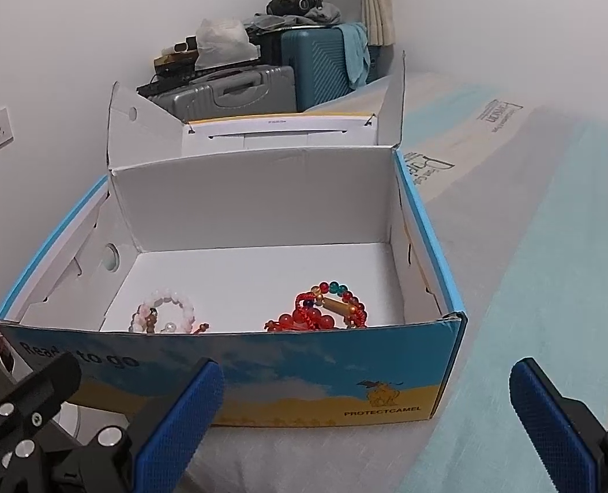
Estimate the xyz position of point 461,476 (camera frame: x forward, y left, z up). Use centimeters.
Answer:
(18.9, -10.1, -15.9)

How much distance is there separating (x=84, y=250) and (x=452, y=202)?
49.1cm

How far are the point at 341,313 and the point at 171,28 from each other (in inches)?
41.80

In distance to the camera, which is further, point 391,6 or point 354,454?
point 391,6

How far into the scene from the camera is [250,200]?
39.0 centimetres

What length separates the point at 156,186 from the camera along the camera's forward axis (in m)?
0.385

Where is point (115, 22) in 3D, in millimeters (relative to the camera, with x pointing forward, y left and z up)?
(776, 585, 645)

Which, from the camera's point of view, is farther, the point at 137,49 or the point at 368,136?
the point at 137,49

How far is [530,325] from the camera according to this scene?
0.281 meters

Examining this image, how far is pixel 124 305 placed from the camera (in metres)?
0.366

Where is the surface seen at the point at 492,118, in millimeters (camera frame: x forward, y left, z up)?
(867, -521, 378)

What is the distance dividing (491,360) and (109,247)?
0.419m

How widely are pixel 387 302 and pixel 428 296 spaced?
0.377ft

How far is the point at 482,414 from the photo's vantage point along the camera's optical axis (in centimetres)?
22.2

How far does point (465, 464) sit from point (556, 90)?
1.251 metres

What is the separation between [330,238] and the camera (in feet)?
1.343

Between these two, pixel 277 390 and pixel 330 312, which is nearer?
pixel 277 390

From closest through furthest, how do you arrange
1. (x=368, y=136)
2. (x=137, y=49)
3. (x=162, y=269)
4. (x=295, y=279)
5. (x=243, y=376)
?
1. (x=243, y=376)
2. (x=295, y=279)
3. (x=162, y=269)
4. (x=368, y=136)
5. (x=137, y=49)

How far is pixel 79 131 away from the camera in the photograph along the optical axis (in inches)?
33.07

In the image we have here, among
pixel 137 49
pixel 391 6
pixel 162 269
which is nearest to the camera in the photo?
pixel 162 269

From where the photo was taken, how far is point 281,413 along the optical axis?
225mm

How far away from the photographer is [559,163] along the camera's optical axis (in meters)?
0.625

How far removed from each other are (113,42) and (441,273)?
108.5 centimetres
